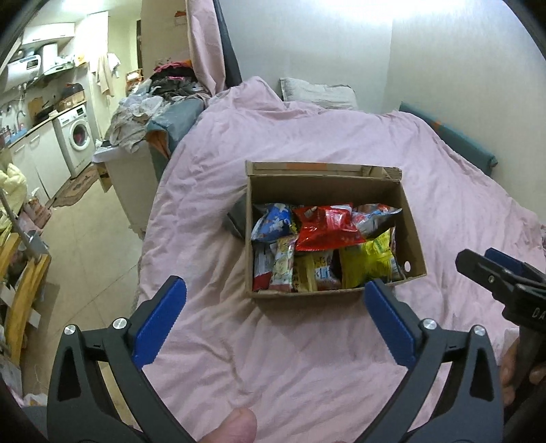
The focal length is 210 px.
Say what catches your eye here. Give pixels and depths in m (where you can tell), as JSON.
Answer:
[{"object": "pink bed cover", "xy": [273, 358], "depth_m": 0.251}, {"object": "pillow", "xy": [317, 94], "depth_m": 1.382}, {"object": "open cardboard box", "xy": [415, 245], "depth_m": 0.296}, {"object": "washing machine", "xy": [77, 136]}]

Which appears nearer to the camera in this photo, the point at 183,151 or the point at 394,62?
the point at 183,151

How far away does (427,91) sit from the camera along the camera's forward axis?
1.019 m

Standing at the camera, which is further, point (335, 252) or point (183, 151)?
point (183, 151)

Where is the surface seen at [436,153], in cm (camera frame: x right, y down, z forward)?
(83.8, -33.8, 81.0)

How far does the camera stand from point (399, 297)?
0.324m

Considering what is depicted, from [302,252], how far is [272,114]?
2.772 ft

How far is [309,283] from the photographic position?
0.299m

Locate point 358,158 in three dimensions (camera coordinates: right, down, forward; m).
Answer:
(0.303, -0.216, 0.696)

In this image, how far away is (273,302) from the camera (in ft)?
1.056

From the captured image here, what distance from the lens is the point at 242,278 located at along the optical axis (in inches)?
13.97

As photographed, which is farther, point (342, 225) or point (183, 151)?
point (183, 151)

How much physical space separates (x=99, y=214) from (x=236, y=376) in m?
1.595

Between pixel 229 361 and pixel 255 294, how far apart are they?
11.4 centimetres

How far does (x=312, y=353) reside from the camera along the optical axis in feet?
0.842

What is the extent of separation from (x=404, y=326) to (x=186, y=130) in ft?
2.090

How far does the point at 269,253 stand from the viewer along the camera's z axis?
13.39 inches

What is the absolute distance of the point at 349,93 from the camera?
142.1 centimetres
